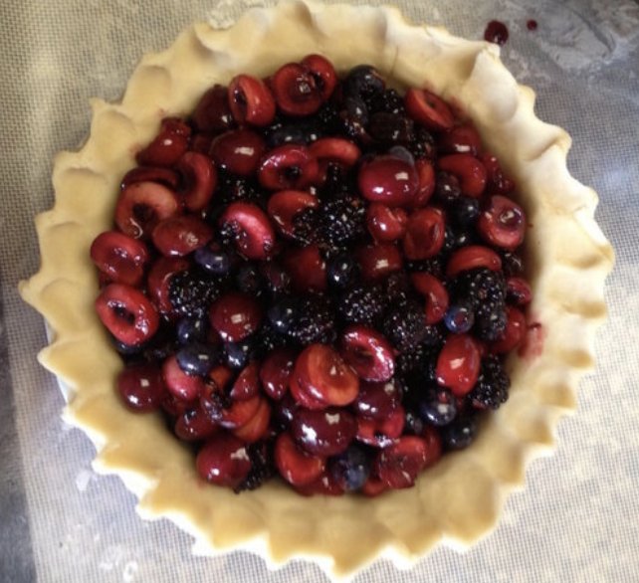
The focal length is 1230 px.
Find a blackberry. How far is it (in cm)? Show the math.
Position in the image: (405, 325)
Edges: (401, 351), (408, 299)
Apparent size = sqrt((408 - 401)^2 + (351 - 299)^2) = 52 px
Physical size: about 2.0 cm
Distance from the camera = focal length * physical size / apparent size = 1230 * 2.0 / 52 = 47.3 cm
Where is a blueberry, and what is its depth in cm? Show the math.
Position in the image: (350, 468)
Edges: (340, 486), (361, 448)
Apparent size = sqrt((361 - 340)^2 + (486 - 448)^2) = 43 px
Physical size: about 1.8 cm
Distance from the camera = focal length * physical size / apparent size = 1230 * 1.8 / 43 = 51.5 cm
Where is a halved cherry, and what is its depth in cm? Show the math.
Position in the image: (323, 430)
Edges: (289, 430), (356, 430)
Apparent size = 356 - 289 = 67 px
Physical size: about 2.6 cm
Distance from the camera = focal length * physical size / apparent size = 1230 * 2.6 / 67 = 47.7 cm
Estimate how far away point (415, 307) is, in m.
0.478
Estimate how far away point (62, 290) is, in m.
0.502
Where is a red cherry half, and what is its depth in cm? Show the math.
Position in the image: (126, 313)
Edges: (103, 290), (150, 336)
Apparent size = sqrt((150 - 103)^2 + (336 - 290)^2) = 66 px
Physical size: about 2.7 cm
Distance from the camera = focal length * physical size / apparent size = 1230 * 2.7 / 66 = 50.3 cm
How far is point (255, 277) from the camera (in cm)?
48.6
